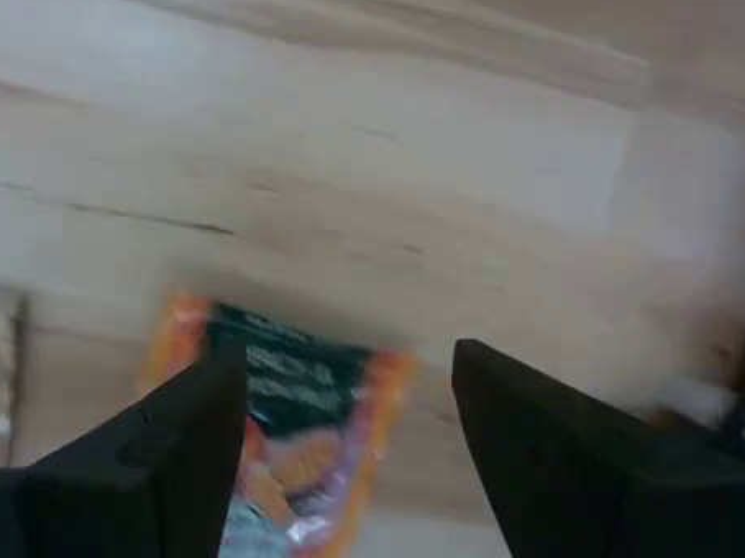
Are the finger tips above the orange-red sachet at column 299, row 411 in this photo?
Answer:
Yes.
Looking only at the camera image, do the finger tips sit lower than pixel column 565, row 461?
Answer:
No.
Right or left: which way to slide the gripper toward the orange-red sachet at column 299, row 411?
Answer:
Confirmed: left.
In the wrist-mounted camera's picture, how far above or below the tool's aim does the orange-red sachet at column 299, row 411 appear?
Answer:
Around 2.8 cm down, I think.
